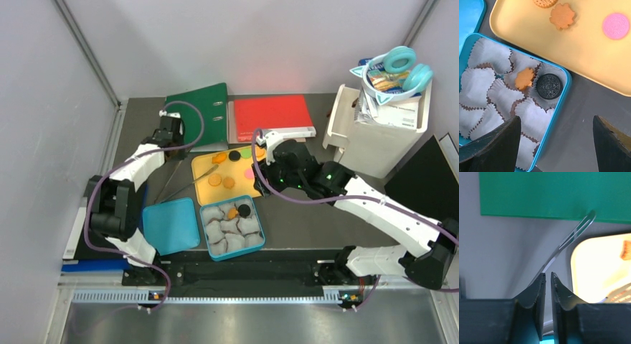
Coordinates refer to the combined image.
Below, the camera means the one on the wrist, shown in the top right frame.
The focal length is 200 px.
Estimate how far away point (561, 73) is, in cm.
33.7
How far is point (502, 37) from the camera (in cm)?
35.5
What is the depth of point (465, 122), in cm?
35.1
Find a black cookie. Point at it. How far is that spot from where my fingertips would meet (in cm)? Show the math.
Where the fingertips would meet: at (556, 120), depth ≈ 14.9 cm
Black cookie: at (550, 86), depth ≈ 34.0 cm
Ahead = object depth - fingertip depth = 34.0 - 14.9 = 19.1 cm
Right of the fingertips ≈ -1.6 cm
Down from the fingertips ≈ -3.1 cm
Distance = √(ahead² + right² + down²) = √(19.1² + (-1.6)² + (-3.1)²) = 19.4 cm
